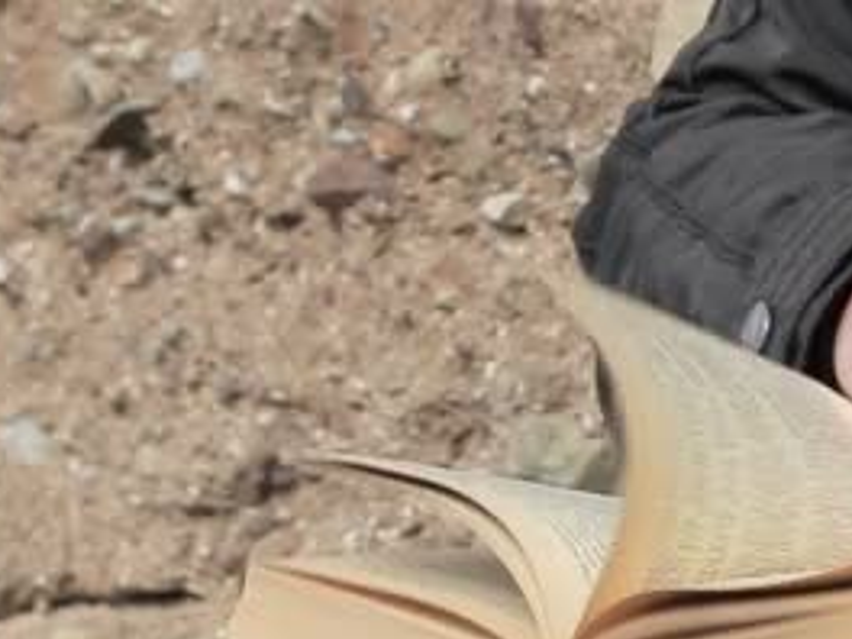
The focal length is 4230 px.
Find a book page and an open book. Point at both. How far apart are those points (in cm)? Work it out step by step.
Book page: at (730, 463), depth ≈ 87.7 cm
Open book: at (743, 582), depth ≈ 82.1 cm
Offset in the image plane ≈ 2.5 cm
Depth offset = 87.7 - 82.1 = 5.6 cm
Straight-line distance = √(offset in the image plane² + depth offset²) = √(2.5² + 5.6²) = 6.1 cm
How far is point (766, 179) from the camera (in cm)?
106.4
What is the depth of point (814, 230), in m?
1.010
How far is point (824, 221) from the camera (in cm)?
101.1
